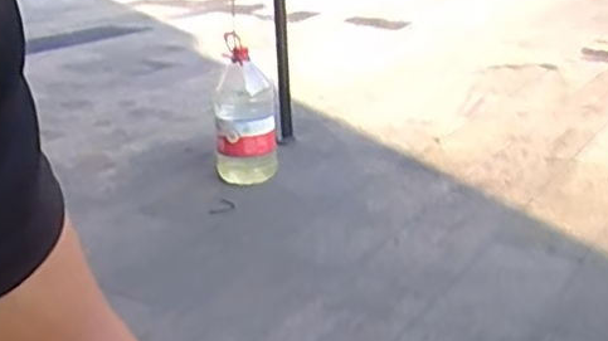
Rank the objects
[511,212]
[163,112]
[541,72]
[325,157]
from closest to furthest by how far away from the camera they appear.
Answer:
[511,212], [325,157], [163,112], [541,72]

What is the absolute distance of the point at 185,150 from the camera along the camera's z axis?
2.093 meters

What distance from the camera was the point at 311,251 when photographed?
1576 millimetres

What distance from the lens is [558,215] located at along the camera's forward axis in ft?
5.573

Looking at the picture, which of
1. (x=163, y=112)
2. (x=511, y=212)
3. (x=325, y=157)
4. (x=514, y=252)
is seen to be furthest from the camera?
(x=163, y=112)

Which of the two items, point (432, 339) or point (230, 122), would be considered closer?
point (432, 339)

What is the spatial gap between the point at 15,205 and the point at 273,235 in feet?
4.539

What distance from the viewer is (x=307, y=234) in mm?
1646

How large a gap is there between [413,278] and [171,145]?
942mm

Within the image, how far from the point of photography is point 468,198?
5.988 feet

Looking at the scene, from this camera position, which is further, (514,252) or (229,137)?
(229,137)

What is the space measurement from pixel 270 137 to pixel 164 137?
1.532ft

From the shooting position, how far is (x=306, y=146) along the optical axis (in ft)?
7.108

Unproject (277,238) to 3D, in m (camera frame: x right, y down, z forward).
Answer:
(-0.055, 0.145, 1.658)

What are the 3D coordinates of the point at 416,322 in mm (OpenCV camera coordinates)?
(196, 267, 1335)

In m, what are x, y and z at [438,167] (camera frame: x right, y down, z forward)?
(0.349, -0.006, 1.968)

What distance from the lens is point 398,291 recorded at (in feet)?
4.674

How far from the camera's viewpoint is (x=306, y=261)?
5.102ft

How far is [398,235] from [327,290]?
0.235m

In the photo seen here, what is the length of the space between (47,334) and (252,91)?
1.550 m

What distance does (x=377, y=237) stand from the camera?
1.597 metres

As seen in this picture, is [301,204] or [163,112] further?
[163,112]

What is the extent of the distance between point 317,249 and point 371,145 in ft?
1.862
